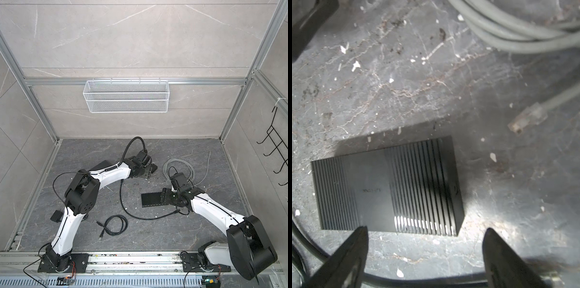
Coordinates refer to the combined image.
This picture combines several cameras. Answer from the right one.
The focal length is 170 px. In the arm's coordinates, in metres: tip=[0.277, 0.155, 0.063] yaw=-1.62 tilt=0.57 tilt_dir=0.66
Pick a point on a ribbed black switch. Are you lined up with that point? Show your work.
Ribbed black switch: pixel (388, 189)
Where the gripper would land: (438, 213)
Gap right in the picture: about -0.043 m
Gap up in the picture: about 0.012 m
Picture right, in the arm's axes = (cos(yaw), sin(yaw)) = (cos(-1.62), sin(-1.62)) = (-0.049, -0.999)
Picture up, in the arm's axes = (-sin(yaw), cos(yaw)) = (0.999, -0.049)
Move = gap right * picture right + gap up * picture up = -0.043 * (-0.049, -0.999) + 0.012 * (0.999, -0.049) = (0.014, 0.042) m
Goal = tip + move = (0.277, 0.155) + (0.014, 0.042) = (0.291, 0.197) m
Length of the move = sqrt(0.014^2 + 0.042^2) = 0.044 m
Lined up (within 0.02 m)? 0.044 >= 0.02, so no
